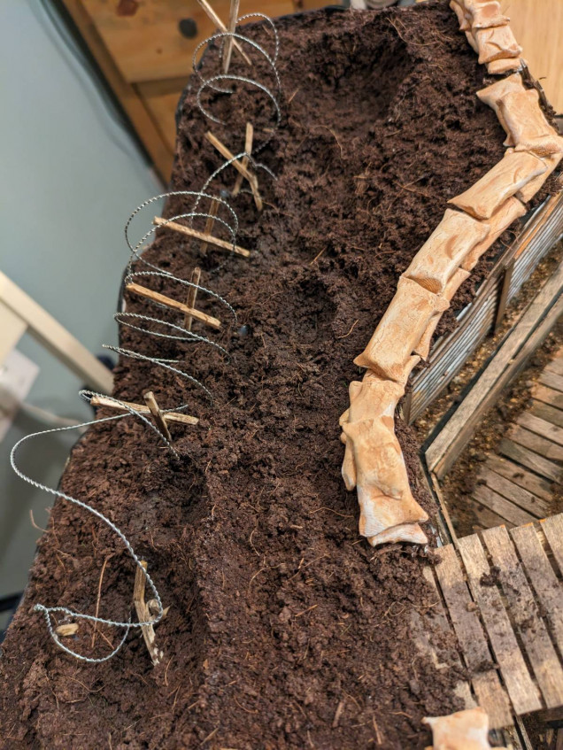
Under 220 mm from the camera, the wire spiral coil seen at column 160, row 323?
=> No.
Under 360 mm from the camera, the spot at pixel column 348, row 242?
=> Yes.
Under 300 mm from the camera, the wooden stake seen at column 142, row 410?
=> Yes.
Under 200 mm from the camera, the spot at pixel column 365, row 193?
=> No.
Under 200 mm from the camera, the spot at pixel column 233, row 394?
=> No.
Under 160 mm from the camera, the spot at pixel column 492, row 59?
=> No.
